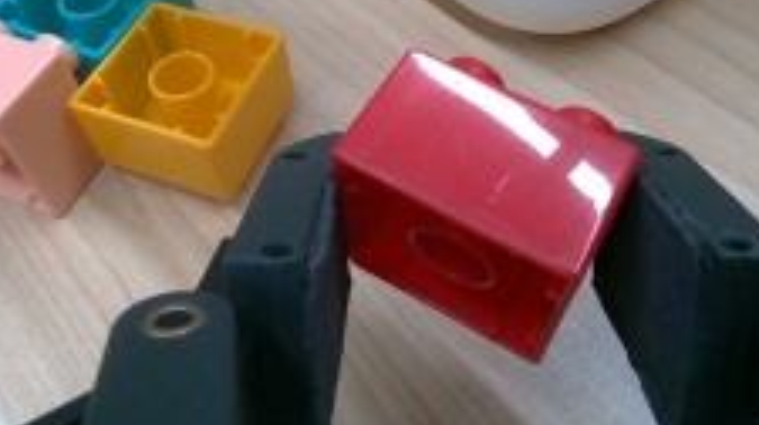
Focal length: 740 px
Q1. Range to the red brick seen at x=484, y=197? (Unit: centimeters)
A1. The camera is 8.1 cm from the red brick seen at x=484, y=197.

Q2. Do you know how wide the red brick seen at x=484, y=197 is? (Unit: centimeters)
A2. My estimate is 3.1 cm.

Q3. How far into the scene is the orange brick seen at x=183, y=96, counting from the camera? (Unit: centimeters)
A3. 14.2 cm from the camera.

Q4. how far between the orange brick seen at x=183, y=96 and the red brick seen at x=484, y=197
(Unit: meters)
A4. Somewhere around 0.082 m.

